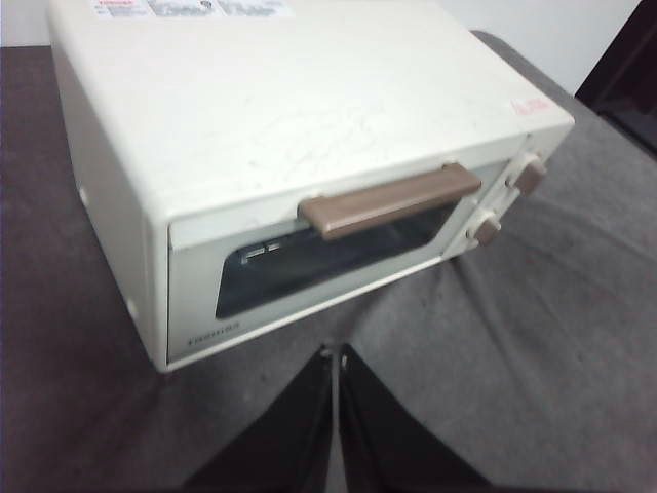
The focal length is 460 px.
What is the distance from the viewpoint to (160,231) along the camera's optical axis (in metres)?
0.23

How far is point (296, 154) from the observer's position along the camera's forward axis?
0.27 meters

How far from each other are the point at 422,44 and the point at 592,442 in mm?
402

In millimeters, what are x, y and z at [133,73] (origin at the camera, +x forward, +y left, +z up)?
(276, 119, 102)

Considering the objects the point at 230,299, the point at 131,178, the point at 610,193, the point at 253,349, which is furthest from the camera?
the point at 610,193

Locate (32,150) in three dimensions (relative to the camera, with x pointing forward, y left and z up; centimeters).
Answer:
(48.8, 31.7, 10.1)

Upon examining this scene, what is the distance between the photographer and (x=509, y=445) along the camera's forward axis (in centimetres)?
42.0

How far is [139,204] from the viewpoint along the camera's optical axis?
229 mm

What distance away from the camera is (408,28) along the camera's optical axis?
423 millimetres

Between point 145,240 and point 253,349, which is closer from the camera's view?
point 145,240

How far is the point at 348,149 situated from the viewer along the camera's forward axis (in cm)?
28.7

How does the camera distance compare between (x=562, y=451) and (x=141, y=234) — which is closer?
(x=141, y=234)

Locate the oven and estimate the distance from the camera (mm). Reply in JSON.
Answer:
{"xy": [299, 165], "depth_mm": 264}

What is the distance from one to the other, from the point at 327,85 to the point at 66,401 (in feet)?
0.98

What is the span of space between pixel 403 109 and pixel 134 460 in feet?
1.03

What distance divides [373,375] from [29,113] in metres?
0.58

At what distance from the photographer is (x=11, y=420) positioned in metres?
0.33

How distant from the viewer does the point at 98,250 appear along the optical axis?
433mm
